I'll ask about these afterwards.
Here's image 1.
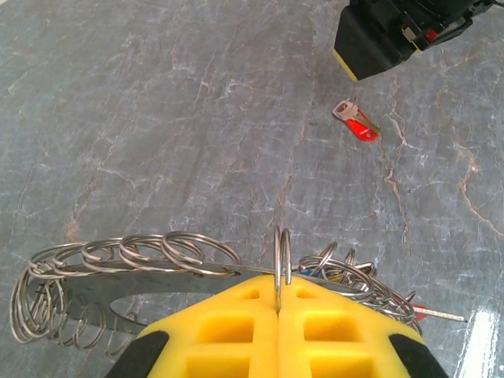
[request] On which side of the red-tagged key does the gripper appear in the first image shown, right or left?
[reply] left
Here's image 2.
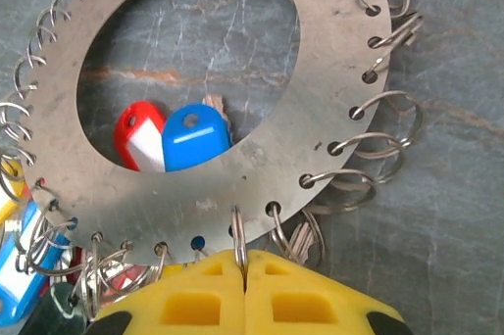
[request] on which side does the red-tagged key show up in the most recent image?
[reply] left
